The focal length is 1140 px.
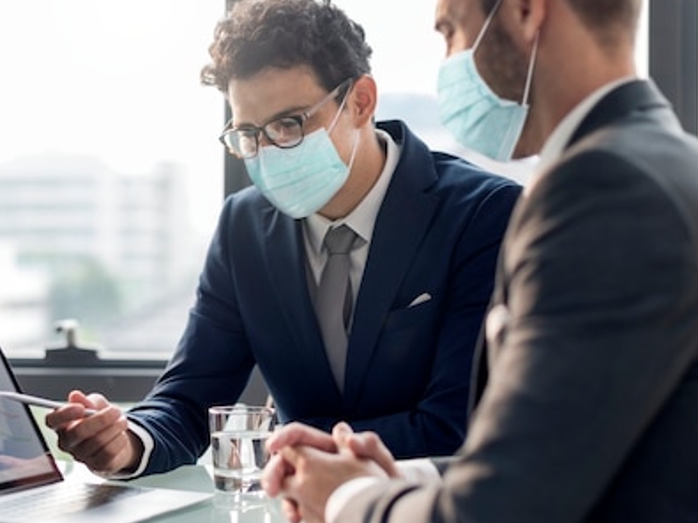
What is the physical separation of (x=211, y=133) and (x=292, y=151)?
1.01 meters

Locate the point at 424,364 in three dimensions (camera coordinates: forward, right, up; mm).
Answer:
(2051, 135, -184)

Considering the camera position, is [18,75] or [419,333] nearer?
[419,333]

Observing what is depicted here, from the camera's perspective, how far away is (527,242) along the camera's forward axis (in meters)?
1.01

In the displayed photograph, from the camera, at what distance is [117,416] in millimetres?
1714

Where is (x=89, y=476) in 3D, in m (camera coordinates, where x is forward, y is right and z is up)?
(1.78, -0.41, -0.34)

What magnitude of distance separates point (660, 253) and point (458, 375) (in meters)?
1.02

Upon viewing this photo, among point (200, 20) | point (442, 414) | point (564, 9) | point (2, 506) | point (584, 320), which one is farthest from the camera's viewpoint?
point (200, 20)

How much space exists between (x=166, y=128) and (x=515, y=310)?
2206mm

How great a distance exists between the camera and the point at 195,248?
3116 millimetres

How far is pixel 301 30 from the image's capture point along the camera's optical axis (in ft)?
7.07

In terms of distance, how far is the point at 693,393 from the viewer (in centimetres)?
100

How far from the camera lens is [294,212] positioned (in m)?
2.14

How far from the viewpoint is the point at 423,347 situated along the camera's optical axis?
2.04 metres

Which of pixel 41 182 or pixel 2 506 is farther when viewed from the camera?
pixel 41 182

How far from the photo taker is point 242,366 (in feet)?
7.21

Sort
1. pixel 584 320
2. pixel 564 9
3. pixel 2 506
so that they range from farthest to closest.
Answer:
pixel 2 506 > pixel 564 9 > pixel 584 320

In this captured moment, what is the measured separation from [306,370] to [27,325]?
1346 mm

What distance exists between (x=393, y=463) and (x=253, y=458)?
36cm

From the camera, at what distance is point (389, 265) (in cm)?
206

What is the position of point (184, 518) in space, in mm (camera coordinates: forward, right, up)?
(1479, -213, -334)

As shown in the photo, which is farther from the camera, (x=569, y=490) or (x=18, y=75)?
(x=18, y=75)

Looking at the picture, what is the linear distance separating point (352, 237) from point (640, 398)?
1.26 meters
